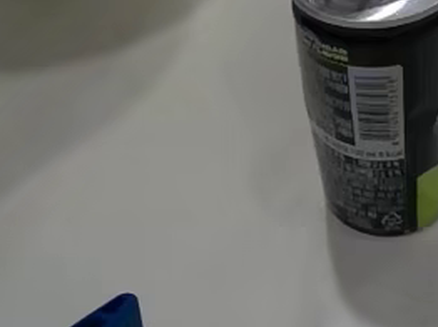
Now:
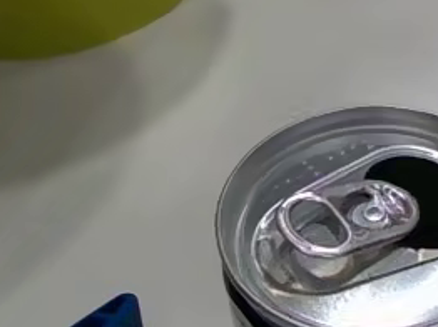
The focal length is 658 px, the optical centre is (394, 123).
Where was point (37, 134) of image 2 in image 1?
[114, 18]
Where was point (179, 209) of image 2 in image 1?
[232, 59]
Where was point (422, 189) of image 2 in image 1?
out of view
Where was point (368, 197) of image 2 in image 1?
out of view
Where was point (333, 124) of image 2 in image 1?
out of view
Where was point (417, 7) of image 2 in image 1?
out of view
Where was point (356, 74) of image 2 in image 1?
out of view
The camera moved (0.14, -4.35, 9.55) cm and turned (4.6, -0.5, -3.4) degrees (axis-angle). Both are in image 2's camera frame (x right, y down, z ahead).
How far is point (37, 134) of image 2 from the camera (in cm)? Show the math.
Match in image 1: (114, 18)
Lens distortion: small
Without the rotation = (114, 18) rotated by (-4.6, 0.5, 3.4) degrees = (129, 56)
Parallax in x = 129 - 37 = 92 px
Pixels from centre = 129 - 394 = -265 px
Depth = (focal length · move right - pixels from centre · move ahead) / parallax = (658 · 0.14 - (-265) · 9.55) / 92 = (92.12 - (-2530.75)) / 92 = 2622.87 / 92 = 28.5 cm
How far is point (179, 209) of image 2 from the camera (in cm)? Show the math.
Match in image 1: (232, 59)
Lens distortion: small
Without the rotation = (232, 59) rotated by (-4.6, 0.5, 3.4) degrees = (241, 103)
Parallax in y = 103 - 209 = -106 px
Pixels from centre = 103 - 123 = -20 px
Depth = (focal length · move down - pixels from centre · move ahead) / parallax = (658 · (-4.35) - (-20) · 9.55) / (-106) = (-2862.3 - (-191)) / (-106) = -2671.3 / (-106) = 25.2 cm
